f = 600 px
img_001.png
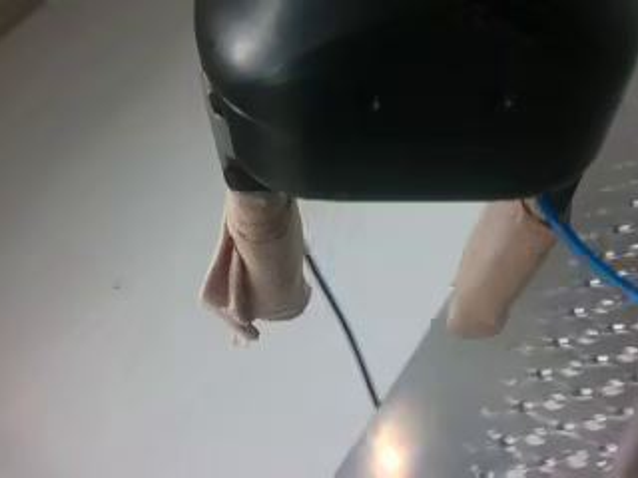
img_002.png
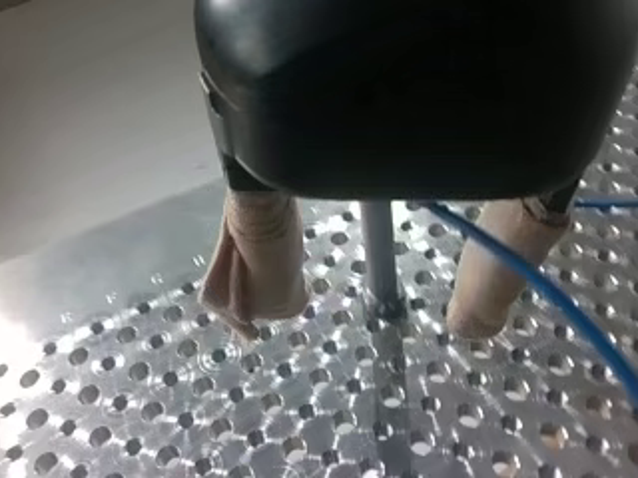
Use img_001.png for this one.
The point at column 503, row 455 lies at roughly 27.8cm from the camera.
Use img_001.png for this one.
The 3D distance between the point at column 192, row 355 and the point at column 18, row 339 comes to 40.0cm.
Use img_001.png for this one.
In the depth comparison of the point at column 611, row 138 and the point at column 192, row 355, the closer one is the point at column 611, row 138.
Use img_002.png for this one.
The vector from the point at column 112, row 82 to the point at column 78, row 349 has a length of 156.4cm.
